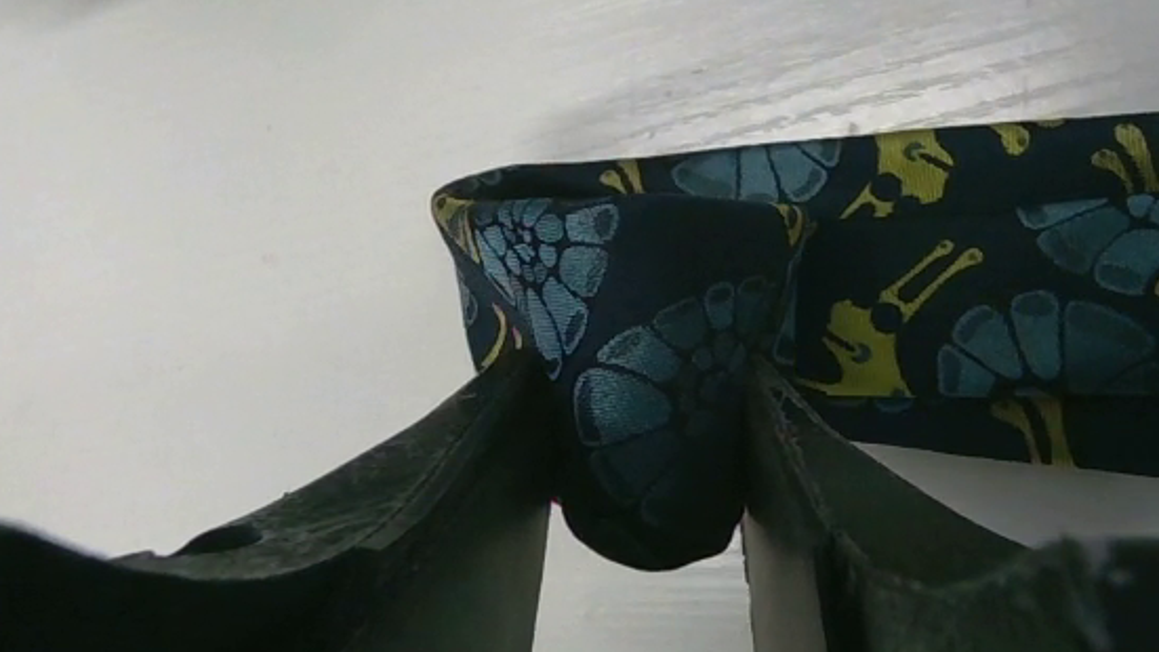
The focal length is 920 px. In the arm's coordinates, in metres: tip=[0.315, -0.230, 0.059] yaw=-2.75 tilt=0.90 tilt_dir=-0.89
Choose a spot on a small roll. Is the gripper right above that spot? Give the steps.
Small roll: at (648, 388)
Going straight down, the gripper lands at: (641, 372)
Gap right in the picture ≈ 0.012 m
Gap up in the picture ≈ 0.003 m
Picture right, in the arm's axes = (cos(yaw), sin(yaw)) = (cos(-2.75), sin(-2.75)) = (-0.924, -0.382)
Picture up, in the arm's axes = (-sin(yaw), cos(yaw)) = (0.382, -0.924)
Move = gap right × picture right + gap up × picture up = 0.012 × (-0.924, -0.382) + 0.003 × (0.382, -0.924) = (-0.010, -0.007) m
New position = tip + move = (0.315, -0.230) + (-0.010, -0.007) = (0.305, -0.237) m
Distance to move = √((-0.010)² + (-0.007)²) = 0.012 m
Lined up (within 0.02 m)? 0.012 < 0.02, so yes
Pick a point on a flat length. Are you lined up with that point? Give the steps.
Flat length: at (1115, 306)
Going straight down, the gripper lands at: (641, 372)
Gap right in the picture ≈ 0.073 m
Gap up in the picture ≈ 0.010 m
Picture right, in the arm's axes = (cos(yaw), sin(yaw)) = (cos(-2.75), sin(-2.75)) = (-0.924, -0.382)
Picture up, in the arm's axes = (-sin(yaw), cos(yaw)) = (0.382, -0.924)
Move = gap right × picture right + gap up × picture up = 0.073 × (-0.924, -0.382) + 0.010 × (0.382, -0.924) = (-0.064, -0.037) m
New position = tip + move = (0.315, -0.230) + (-0.064, -0.037) = (0.251, -0.267) m
Distance to move = √((-0.064)² + (-0.037)²) = 0.074 m
Lined up (within 0.02 m)? 0.074 ≥ 0.02, so no
